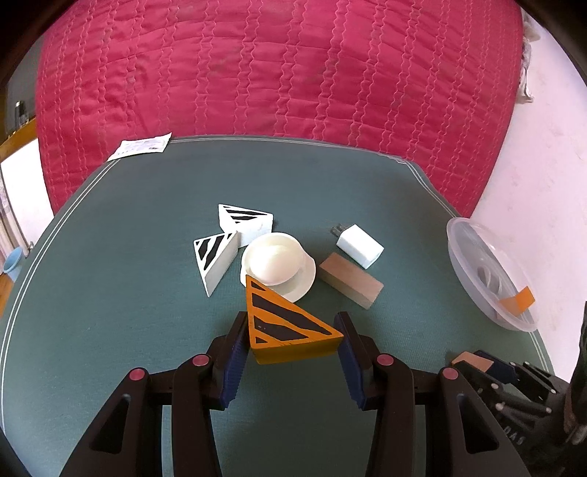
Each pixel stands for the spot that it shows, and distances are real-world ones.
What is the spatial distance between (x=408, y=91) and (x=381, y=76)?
0.093 metres

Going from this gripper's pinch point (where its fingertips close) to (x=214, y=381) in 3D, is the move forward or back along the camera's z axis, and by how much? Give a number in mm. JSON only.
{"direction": "back", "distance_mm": 59}

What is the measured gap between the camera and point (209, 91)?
0.398m

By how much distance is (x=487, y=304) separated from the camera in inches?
7.30

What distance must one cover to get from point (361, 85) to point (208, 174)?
44.0 cm

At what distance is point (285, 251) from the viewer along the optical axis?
17.9 centimetres

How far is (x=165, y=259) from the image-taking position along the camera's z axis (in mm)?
199

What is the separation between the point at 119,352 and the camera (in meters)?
0.127

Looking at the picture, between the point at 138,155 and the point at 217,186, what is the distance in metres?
0.265

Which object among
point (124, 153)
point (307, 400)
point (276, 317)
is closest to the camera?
point (276, 317)

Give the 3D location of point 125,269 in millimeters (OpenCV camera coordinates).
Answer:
(-171, 12, 181)

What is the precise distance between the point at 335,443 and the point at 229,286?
0.152 metres

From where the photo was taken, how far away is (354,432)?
0.391 ft

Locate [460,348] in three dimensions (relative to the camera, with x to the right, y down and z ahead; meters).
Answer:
(0.170, 0.094, 0.174)

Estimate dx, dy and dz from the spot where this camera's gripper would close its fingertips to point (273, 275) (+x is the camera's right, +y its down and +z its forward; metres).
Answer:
(-0.016, -0.021, 0.040)

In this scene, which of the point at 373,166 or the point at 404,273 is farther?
the point at 373,166

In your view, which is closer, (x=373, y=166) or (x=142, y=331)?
(x=142, y=331)

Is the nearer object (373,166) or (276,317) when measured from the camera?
(276,317)

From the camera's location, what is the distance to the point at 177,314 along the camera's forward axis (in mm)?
163

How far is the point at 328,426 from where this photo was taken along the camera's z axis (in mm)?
122

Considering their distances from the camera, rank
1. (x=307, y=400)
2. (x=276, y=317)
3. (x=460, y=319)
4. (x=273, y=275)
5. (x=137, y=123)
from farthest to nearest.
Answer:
1. (x=137, y=123)
2. (x=460, y=319)
3. (x=273, y=275)
4. (x=307, y=400)
5. (x=276, y=317)

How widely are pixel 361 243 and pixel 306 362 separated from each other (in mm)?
130

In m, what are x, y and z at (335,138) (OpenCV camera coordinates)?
(0.107, -0.314, 0.531)

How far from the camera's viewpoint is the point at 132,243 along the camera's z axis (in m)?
0.205

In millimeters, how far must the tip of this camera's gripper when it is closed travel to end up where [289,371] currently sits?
51

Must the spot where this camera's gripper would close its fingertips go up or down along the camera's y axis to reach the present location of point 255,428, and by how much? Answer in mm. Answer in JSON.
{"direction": "down", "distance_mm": 77}

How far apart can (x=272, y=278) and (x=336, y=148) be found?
45.6 cm
